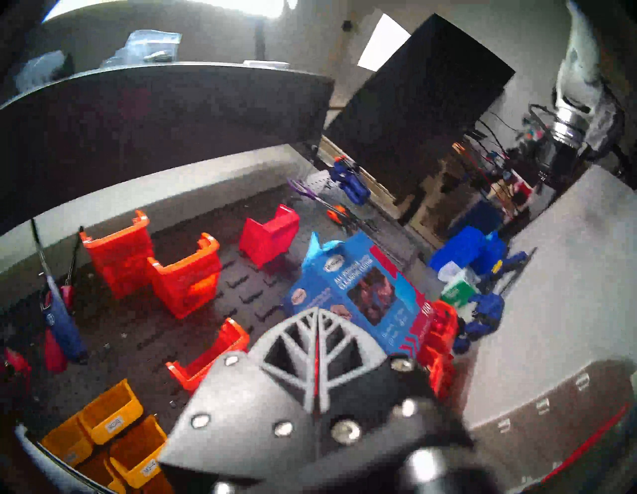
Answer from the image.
pixel (179, 184) distance from viewpoint: 80.2cm
sensor-to-pixel (282, 206) distance: 59.0cm
measured depth of pixel (187, 157): 66.3cm
pixel (100, 87) vs pixel (487, 76) farther: pixel (487, 76)
pixel (538, 195) depth from viewpoint: 40.4cm
pixel (261, 183) camera depth: 98.3cm
